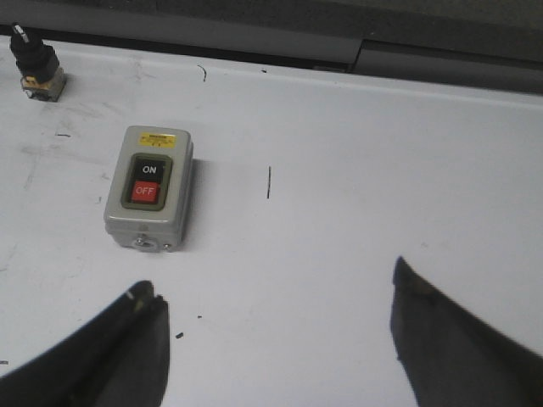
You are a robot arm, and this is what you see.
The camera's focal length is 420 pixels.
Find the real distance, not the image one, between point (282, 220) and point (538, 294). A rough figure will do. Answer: ~24 cm
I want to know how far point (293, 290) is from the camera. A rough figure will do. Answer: ~35 cm
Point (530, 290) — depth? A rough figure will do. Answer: ~38 cm
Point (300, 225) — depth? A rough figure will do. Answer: ~39 cm
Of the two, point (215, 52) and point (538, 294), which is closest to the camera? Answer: point (538, 294)
